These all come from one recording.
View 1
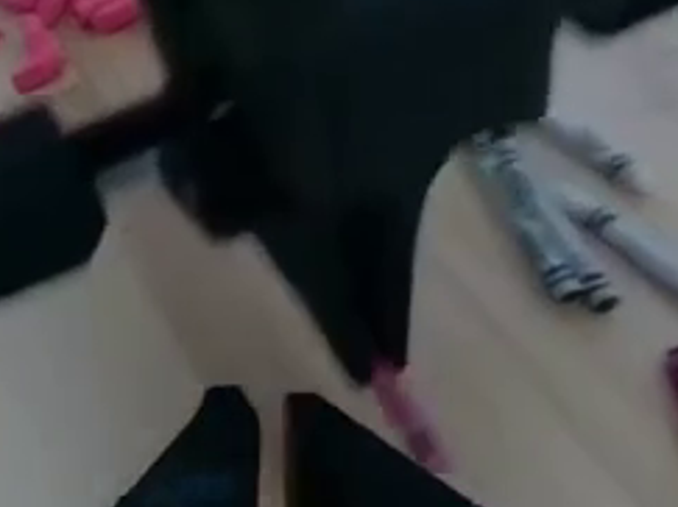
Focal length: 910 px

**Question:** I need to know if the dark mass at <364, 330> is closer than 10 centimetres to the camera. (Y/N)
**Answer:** N

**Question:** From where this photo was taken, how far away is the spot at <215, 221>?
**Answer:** About 20.5 centimetres from the camera.

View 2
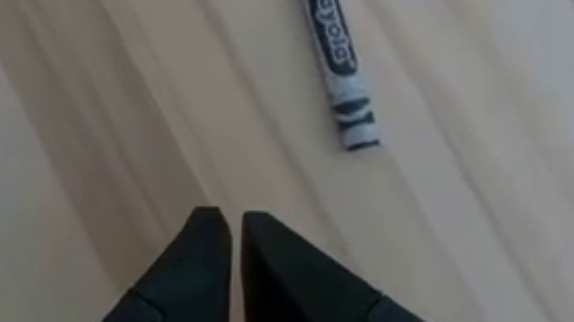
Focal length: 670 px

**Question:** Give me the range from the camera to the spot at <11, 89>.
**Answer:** Approximately 14.3 centimetres.

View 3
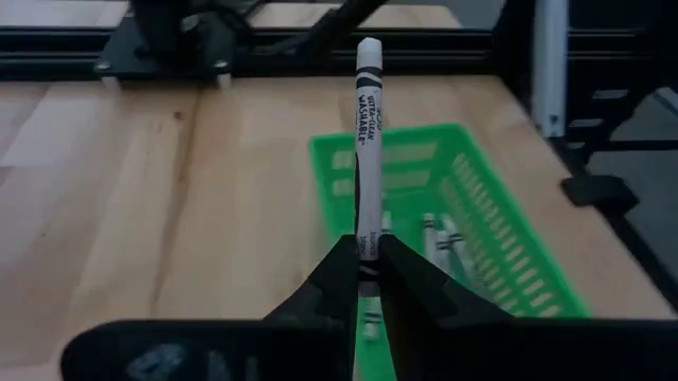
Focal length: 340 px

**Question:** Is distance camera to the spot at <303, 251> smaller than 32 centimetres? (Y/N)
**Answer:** Y

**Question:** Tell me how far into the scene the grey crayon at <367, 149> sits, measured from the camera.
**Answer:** Maybe 10.6 centimetres.

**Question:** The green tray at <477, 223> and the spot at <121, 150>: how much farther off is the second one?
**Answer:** 5.9 centimetres, approximately.

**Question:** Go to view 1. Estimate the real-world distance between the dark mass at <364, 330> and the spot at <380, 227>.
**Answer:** They're about 2.8 centimetres apart.

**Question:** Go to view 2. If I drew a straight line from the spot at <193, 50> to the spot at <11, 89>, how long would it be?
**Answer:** My estimate is 4.3 centimetres.

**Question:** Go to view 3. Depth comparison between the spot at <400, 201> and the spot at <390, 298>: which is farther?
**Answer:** It would be the spot at <400, 201>.

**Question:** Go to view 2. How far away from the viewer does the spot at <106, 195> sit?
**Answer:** 14.6 centimetres.

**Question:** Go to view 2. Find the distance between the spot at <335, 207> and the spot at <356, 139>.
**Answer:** approx 1.7 centimetres

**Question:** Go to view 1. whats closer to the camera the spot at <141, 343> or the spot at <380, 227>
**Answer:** The spot at <380, 227> is closer to the camera.

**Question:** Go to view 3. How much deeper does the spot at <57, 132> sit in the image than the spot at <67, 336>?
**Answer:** My estimate is 10.0 centimetres.

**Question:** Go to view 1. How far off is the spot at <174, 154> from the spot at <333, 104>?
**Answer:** About 6.4 centimetres, straight-line.

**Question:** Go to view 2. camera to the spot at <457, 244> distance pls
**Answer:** The camera is 17.1 centimetres from the spot at <457, 244>.

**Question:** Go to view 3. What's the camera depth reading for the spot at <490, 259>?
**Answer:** Close to 21.3 centimetres.

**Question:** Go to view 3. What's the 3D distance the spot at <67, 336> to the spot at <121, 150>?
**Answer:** It's about 15.0 centimetres.

